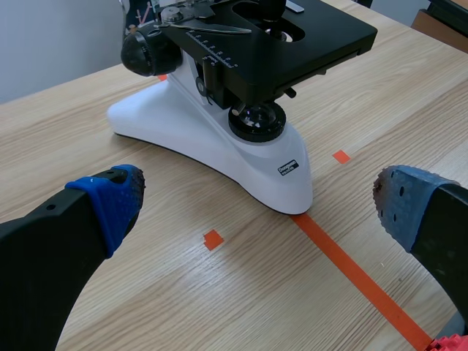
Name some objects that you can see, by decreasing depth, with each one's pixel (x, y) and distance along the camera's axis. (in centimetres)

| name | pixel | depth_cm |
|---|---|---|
| orange tape strip | [343, 158] | 40.3 |
| orange tape strip | [213, 240] | 32.4 |
| orange tape strip | [401, 321] | 27.7 |
| black and white microscope | [227, 63] | 20.8 |

